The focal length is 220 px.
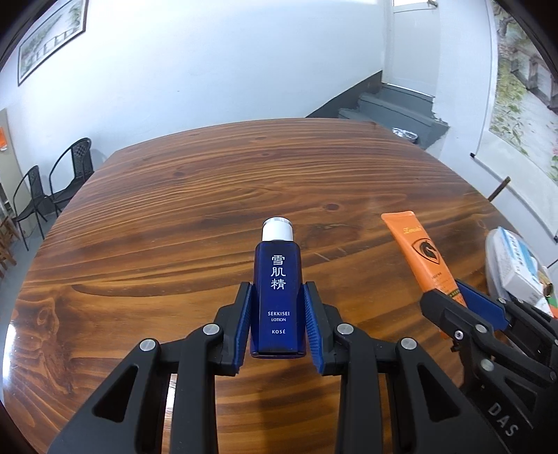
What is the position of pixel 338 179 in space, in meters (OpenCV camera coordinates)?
(0.104, -0.089, 0.332)

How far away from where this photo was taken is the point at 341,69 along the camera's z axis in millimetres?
1456

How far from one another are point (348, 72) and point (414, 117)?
830mm

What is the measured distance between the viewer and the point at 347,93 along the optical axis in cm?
162.5

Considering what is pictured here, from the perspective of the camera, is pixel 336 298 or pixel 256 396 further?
pixel 336 298

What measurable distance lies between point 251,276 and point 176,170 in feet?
0.966

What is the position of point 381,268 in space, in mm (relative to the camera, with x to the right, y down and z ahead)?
(109, 35, 199)

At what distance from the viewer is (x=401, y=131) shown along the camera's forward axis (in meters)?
1.147

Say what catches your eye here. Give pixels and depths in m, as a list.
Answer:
- tube [419,251]: 0.116 m
- dark blue lotion bottle [278,279]: 0.112 m
- wooden table [209,195]: 0.302 m

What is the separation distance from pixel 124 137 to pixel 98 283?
1.966 m

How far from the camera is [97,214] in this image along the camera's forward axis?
0.928 ft

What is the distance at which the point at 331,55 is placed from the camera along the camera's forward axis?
1.348m

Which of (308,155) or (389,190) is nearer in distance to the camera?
(389,190)

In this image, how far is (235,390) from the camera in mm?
120

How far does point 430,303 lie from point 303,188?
24.5 centimetres

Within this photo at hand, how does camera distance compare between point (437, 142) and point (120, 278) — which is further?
point (437, 142)

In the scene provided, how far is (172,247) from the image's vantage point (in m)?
0.225

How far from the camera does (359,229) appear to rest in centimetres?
24.2
